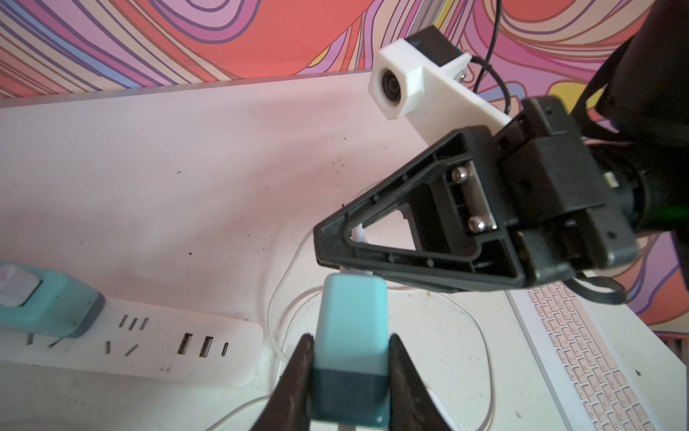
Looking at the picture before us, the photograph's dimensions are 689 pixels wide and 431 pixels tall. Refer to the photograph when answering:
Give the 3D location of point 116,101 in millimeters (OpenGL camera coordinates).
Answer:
(-268, 121, -280)

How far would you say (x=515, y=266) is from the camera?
0.307 ft

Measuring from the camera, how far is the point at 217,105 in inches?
12.95

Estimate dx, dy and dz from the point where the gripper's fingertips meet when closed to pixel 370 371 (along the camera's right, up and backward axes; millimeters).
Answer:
(8, -2, 12)

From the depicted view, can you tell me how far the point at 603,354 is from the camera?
0.319 m

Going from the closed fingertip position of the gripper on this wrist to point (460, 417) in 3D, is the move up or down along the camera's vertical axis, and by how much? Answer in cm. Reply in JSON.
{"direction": "down", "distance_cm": 12.9}

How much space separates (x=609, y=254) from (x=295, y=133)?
33.8 centimetres

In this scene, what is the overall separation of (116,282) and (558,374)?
1.500 ft

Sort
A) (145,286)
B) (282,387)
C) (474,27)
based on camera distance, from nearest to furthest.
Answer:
(282,387)
(145,286)
(474,27)

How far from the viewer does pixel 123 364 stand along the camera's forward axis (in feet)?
0.500

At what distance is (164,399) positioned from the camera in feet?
0.549

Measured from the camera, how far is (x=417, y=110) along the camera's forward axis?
159mm

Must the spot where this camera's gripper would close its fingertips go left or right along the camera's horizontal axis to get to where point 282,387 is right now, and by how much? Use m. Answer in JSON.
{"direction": "left", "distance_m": 0.018}

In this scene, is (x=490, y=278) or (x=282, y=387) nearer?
(x=282, y=387)

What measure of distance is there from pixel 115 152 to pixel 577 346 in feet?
1.928

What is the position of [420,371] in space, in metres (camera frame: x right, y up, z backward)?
(0.072, -0.146, -0.234)

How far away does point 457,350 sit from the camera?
25.7 centimetres

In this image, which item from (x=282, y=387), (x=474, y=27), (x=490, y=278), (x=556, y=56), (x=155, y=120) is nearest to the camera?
(x=282, y=387)

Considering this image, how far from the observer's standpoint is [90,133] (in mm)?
251

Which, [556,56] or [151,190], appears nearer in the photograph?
[151,190]

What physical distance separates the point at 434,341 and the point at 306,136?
0.294 m

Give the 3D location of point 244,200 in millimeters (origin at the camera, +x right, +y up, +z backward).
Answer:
(-113, 12, -269)

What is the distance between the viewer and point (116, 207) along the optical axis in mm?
222

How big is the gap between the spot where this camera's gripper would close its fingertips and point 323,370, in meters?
0.014

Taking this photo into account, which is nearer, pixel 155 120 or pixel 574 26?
pixel 155 120

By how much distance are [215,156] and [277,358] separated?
0.220m

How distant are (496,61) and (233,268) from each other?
57.7 cm
